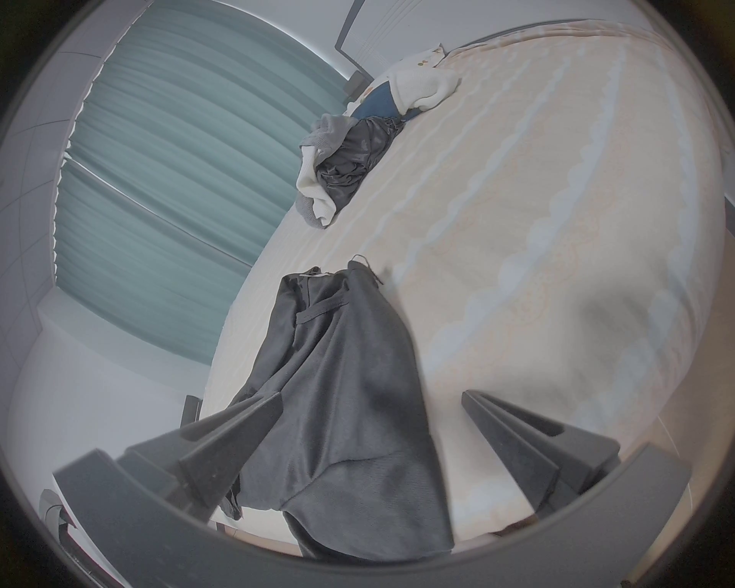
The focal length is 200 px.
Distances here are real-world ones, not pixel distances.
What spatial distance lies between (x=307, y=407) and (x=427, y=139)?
0.369m

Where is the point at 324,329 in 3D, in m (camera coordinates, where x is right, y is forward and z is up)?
(-0.044, 0.200, -0.036)

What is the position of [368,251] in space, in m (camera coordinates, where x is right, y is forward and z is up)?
(0.002, 0.218, 0.048)

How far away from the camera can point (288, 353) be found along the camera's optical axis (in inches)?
9.15

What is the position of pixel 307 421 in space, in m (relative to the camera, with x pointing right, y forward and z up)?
(-0.052, 0.152, -0.111)

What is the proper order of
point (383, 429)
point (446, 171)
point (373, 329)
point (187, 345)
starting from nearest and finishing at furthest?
point (383, 429), point (373, 329), point (446, 171), point (187, 345)

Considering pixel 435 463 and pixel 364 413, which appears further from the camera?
pixel 364 413

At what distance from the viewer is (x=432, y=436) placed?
9.1cm

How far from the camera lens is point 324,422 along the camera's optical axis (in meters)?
0.142

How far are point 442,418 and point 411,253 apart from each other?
0.414ft

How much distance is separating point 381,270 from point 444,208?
0.260 ft

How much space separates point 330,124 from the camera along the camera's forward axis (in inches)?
12.06

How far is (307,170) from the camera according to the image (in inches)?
12.23

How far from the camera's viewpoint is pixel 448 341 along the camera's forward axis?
4.34 inches

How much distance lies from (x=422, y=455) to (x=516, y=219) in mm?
150

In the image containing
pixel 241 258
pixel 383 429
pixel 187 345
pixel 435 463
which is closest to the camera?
pixel 435 463

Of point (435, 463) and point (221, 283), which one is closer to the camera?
point (435, 463)

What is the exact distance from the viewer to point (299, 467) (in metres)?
0.130

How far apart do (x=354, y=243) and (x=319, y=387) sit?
0.575 feet

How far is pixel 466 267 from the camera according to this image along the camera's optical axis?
4.77 inches

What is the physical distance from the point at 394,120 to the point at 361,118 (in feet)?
0.244

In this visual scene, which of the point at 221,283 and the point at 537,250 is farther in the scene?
the point at 221,283

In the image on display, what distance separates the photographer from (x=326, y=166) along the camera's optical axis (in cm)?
32.5
